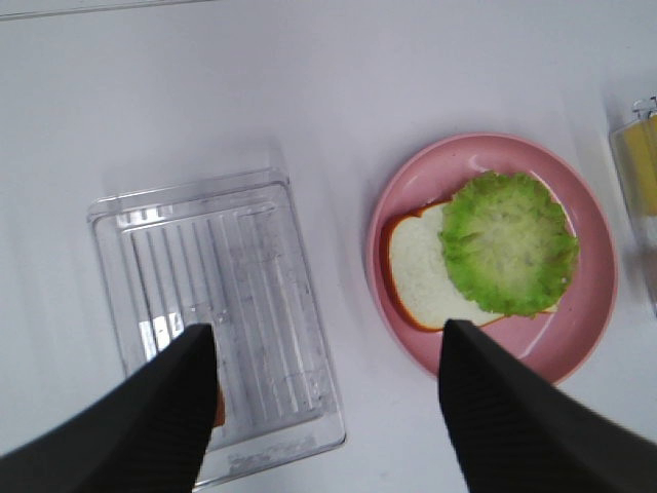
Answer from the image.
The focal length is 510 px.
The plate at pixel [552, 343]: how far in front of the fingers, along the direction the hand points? about 10.0in
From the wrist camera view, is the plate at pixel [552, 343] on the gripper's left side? no
